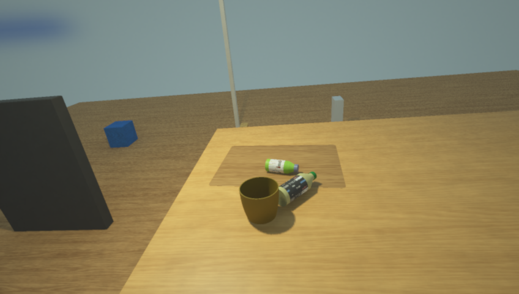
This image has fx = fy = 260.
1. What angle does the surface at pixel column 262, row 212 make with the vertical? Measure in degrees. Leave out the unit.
8
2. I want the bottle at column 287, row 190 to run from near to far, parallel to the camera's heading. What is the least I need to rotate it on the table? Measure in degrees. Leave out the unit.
50
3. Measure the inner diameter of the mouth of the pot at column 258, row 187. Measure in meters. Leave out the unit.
0.113
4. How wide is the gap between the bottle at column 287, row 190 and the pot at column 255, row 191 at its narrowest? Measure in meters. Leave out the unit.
0.011
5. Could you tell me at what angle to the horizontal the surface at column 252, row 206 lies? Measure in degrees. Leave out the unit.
86
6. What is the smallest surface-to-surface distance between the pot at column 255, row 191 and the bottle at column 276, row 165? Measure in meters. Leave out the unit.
0.180
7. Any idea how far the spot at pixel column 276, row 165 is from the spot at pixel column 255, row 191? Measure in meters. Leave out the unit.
0.199
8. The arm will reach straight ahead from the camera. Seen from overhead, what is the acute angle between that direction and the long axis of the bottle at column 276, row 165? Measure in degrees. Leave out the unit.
66
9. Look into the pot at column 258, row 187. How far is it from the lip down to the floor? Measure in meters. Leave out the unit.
0.095
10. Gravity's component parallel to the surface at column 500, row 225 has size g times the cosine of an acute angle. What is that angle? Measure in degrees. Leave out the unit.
90
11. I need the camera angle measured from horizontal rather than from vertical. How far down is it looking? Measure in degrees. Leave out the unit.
25
